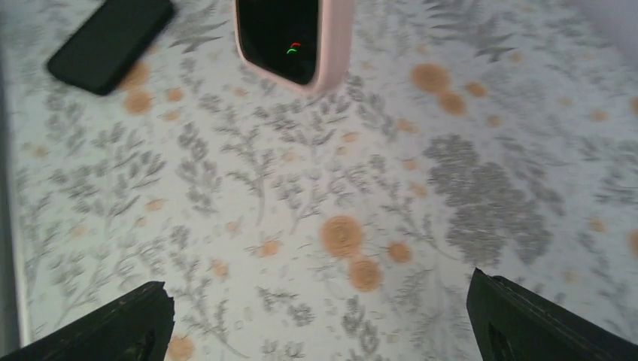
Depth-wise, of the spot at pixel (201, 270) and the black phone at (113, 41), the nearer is the spot at pixel (201, 270).
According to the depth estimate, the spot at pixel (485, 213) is 12.6 inches from the camera.
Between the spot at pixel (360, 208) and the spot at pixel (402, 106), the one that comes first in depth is the spot at pixel (360, 208).
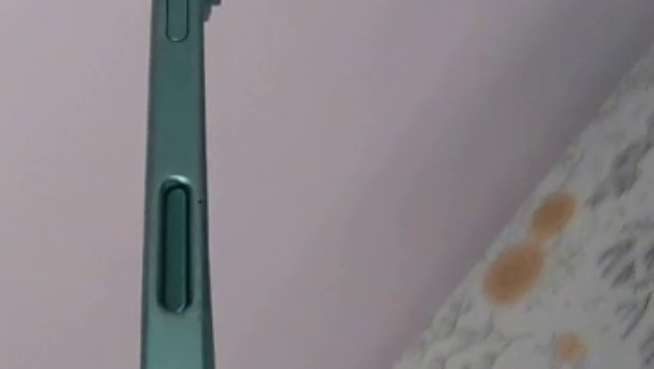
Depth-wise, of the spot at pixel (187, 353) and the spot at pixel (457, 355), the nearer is the spot at pixel (187, 353).
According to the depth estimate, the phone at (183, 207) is 3.6 inches from the camera.
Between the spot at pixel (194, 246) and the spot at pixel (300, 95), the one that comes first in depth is the spot at pixel (194, 246).
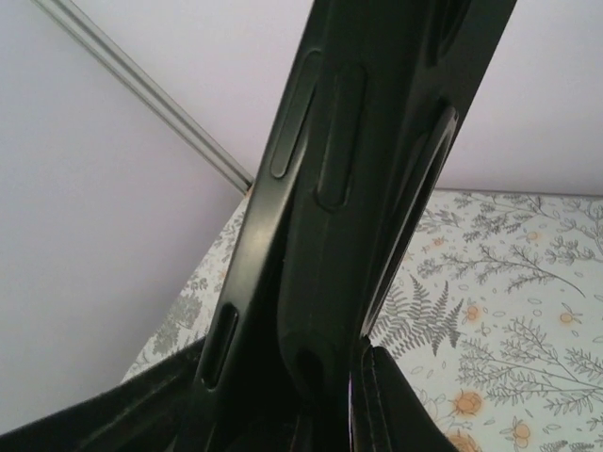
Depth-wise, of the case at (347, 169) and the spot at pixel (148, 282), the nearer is the case at (347, 169).
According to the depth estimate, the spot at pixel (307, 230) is 2.4 inches from the camera.
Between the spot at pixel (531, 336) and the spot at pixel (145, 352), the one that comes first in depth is the spot at pixel (531, 336).
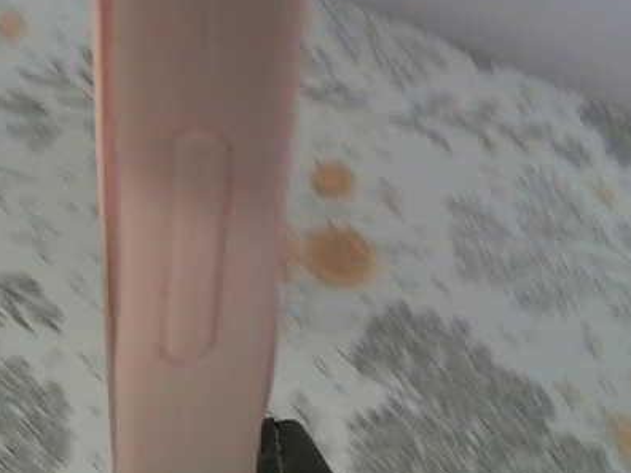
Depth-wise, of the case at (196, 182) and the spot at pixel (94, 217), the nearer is the case at (196, 182).
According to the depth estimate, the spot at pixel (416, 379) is 11.6 inches from the camera.
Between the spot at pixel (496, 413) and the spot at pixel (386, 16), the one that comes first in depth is the spot at pixel (496, 413).
